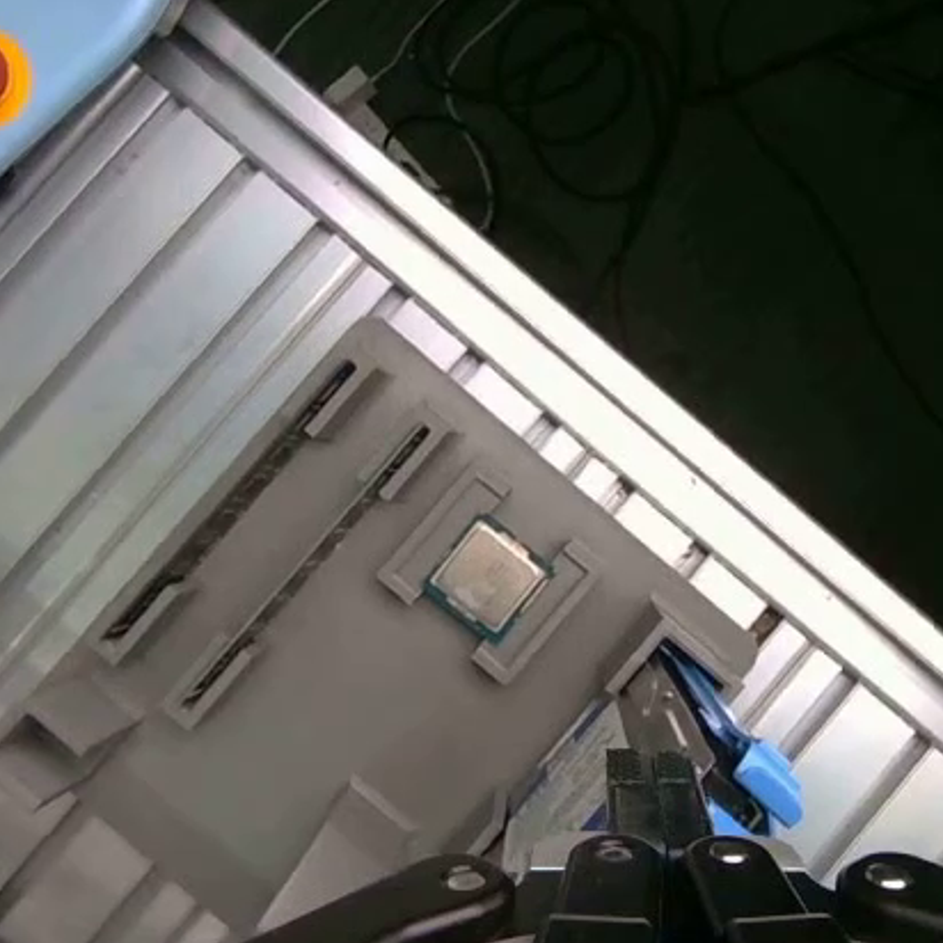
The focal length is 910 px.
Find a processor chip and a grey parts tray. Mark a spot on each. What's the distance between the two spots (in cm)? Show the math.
Processor chip: at (490, 575), depth ≈ 34.1 cm
Grey parts tray: at (280, 712), depth ≈ 35.0 cm
Difference across the image ≈ 10.0 cm
Depth difference = 35.0 − 34.1 = 0.9 cm
Distance = √(difference across the image² + depth difference²) = √(10.0² + 0.9²) = 10.0 cm
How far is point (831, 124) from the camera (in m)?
1.212
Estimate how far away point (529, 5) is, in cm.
121.8
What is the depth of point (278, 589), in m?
0.331
